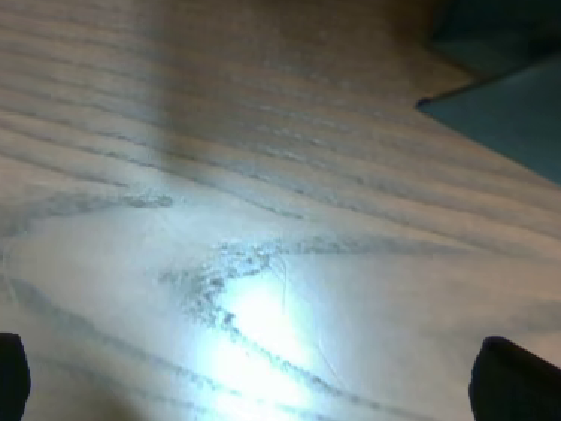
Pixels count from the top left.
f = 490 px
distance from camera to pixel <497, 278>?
18.7 cm
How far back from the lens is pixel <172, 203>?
17.3 cm
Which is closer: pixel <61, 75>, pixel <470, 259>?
pixel <61, 75>
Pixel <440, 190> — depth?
17.5 cm
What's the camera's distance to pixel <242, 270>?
18.2 cm
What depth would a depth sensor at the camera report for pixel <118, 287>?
18.2 cm
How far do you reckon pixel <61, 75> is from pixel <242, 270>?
9.4 cm
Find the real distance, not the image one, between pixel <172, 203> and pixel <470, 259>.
11.1 cm
